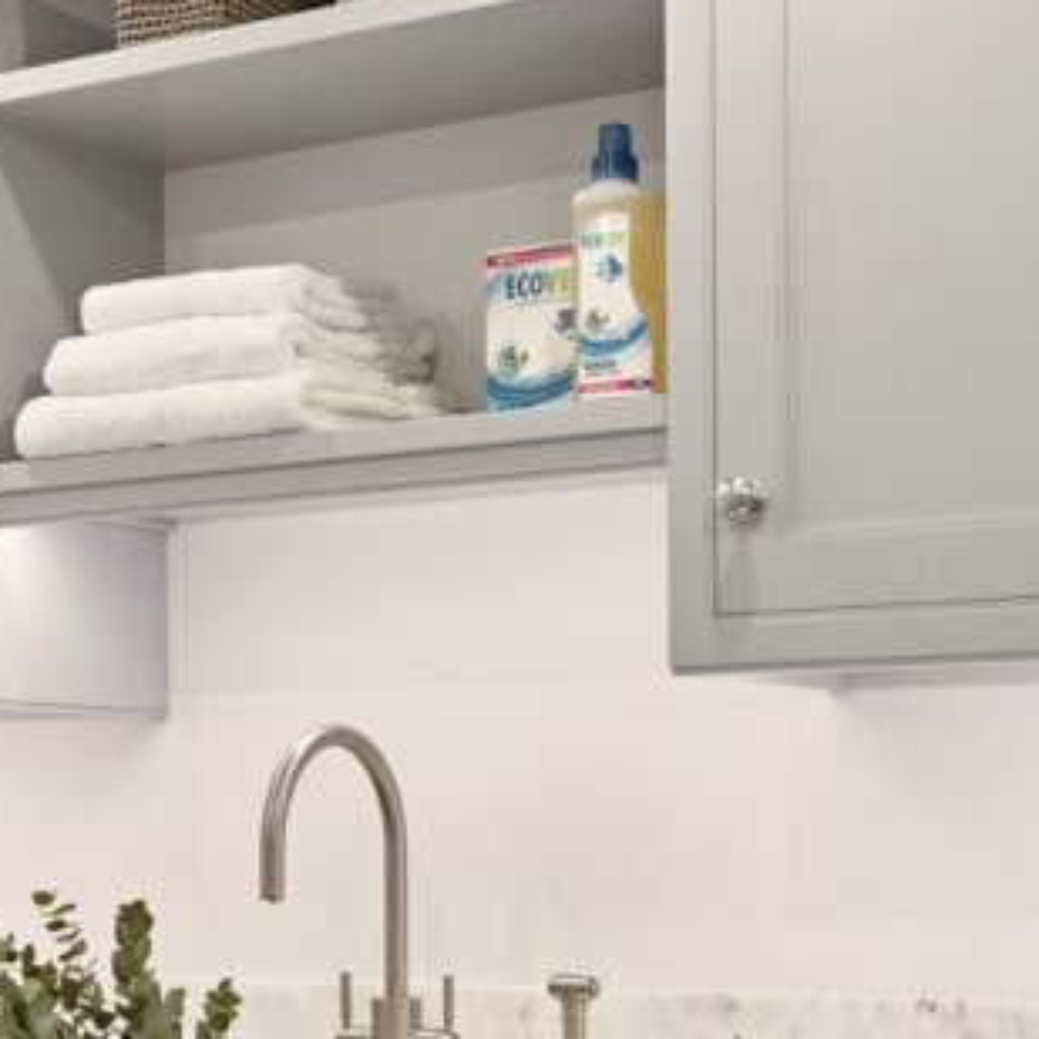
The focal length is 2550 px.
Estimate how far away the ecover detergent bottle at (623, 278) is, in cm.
246.7
